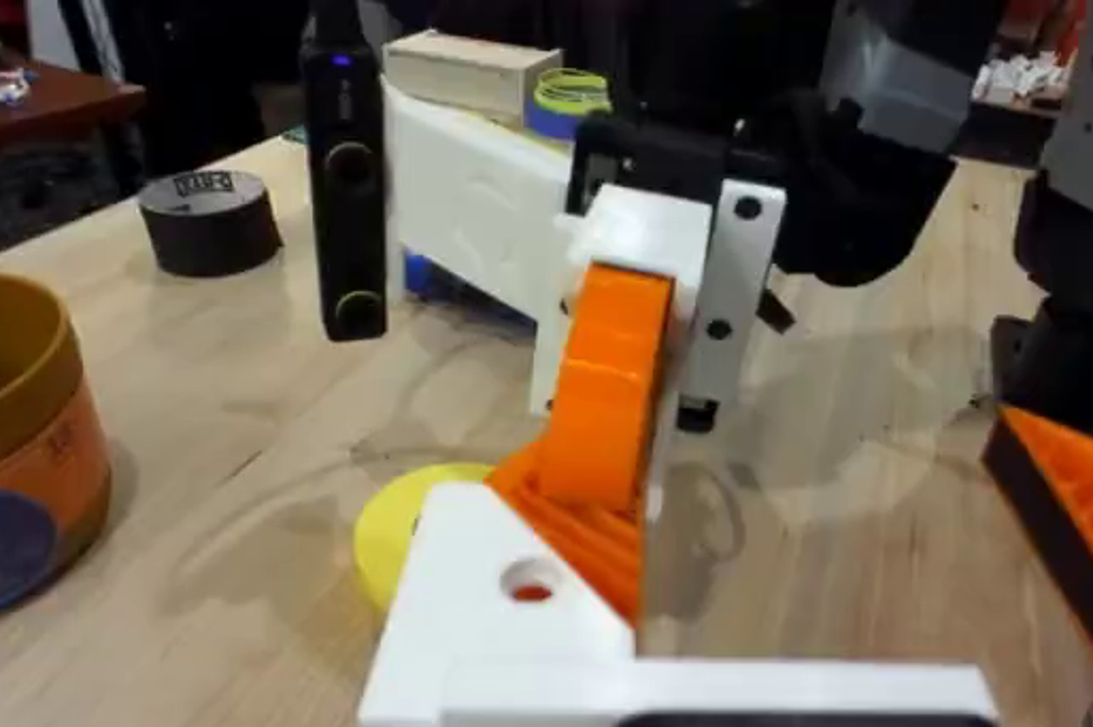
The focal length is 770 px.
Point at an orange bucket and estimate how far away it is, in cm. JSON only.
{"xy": [32, 468], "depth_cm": 30.6}
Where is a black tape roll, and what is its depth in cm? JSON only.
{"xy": [207, 205], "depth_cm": 55.6}
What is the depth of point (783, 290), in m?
0.600
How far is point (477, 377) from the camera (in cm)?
48.4
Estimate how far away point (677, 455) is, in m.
0.436
